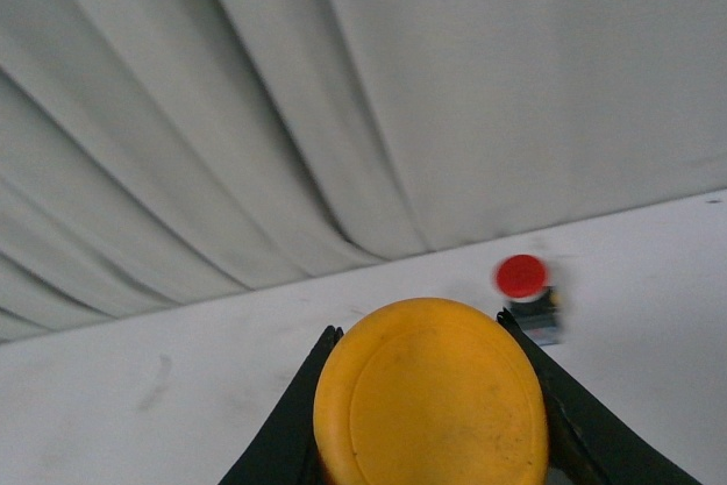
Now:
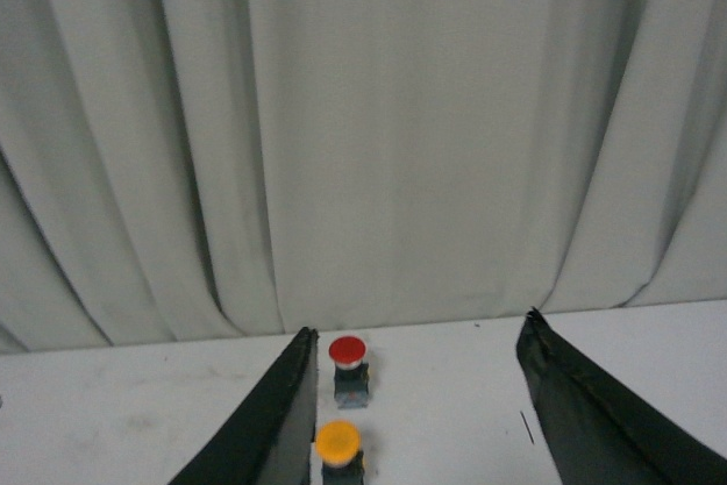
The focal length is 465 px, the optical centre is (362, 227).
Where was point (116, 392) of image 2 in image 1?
[262, 345]
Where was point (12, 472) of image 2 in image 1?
[185, 436]
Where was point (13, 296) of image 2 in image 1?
[142, 259]
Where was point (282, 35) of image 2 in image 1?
out of view
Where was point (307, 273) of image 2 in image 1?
[445, 175]
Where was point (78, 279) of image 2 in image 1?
[191, 233]
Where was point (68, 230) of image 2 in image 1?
[157, 184]
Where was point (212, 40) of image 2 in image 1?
out of view
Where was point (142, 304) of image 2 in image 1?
[264, 245]
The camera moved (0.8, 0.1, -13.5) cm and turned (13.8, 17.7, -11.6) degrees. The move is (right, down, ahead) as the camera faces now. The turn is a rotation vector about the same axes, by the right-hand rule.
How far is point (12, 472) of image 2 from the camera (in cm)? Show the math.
In image 1: (185, 436)
Lens distortion: small
Without the rotation = (185, 436) rotated by (-13.8, -17.7, 11.6) degrees = (-135, 586)
Disparity in x = -135 - 12 = -147 px
Pixels from centre = -135 - 362 = -497 px
Depth = (focal length * move right - pixels from centre * move ahead) / disparity = (465 * 0.8 - (-497) * (-13.5)) / (-147) = (372 - 6709.5) / (-147) = -6337.5 / (-147) = 43.1 cm
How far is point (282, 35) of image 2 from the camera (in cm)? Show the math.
In image 1: out of view, so can't triangulate
Estimated depth ~ 36.8 cm
